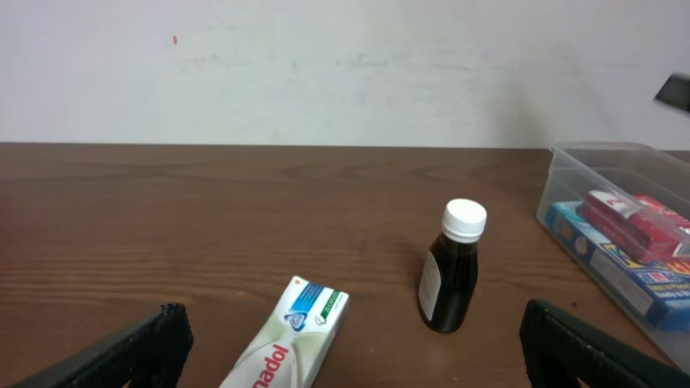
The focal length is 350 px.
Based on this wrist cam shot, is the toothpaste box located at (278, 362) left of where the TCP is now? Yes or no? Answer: yes
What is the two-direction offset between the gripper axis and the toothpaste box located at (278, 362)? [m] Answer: 0.046 to the left, 0.130 down
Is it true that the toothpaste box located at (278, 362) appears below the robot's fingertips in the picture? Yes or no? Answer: yes
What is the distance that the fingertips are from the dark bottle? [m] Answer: 0.189
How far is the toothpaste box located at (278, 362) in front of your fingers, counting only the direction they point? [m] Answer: 0.088
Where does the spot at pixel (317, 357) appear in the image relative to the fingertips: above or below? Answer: below
